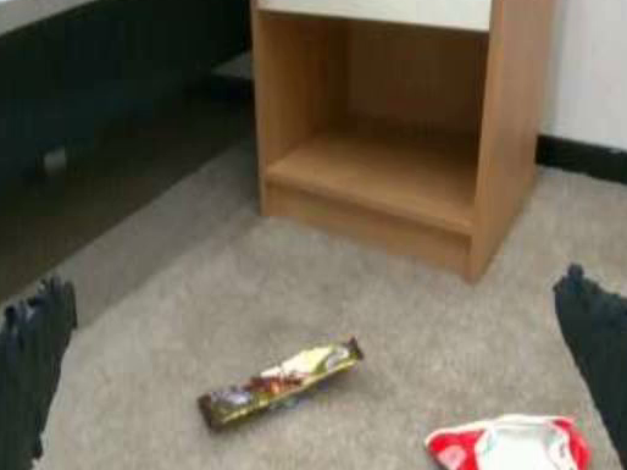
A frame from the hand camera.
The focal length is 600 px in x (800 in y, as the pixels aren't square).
<question>Give the depth of the spot at [177, 147] relative to the camera. Roughly is fine.</question>
<answer>133 cm</answer>
<question>Along the viewing direction, how far away is the spot at [433, 111]? Roughly is fine.</question>
<answer>117 cm</answer>
<question>Tell me the distance from the viewpoint to the spot at [488, 339]. Roughly is fine.</question>
<answer>79 cm</answer>
<question>Does the camera see the spot at [155, 189] at a greater distance than the spot at [405, 195]? True or false?</question>
<answer>True</answer>
<question>So how far away from us is the spot at [199, 403] in this picture? Roughly is fine.</question>
<answer>70 cm</answer>
